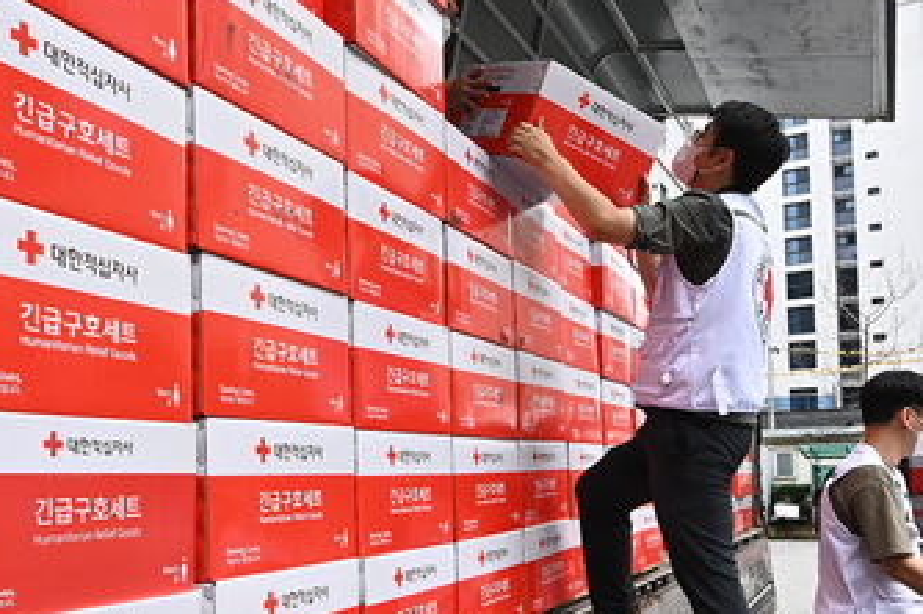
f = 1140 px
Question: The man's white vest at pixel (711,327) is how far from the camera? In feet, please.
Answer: ~9.9 feet

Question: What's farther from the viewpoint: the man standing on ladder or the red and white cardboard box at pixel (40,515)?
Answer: the man standing on ladder

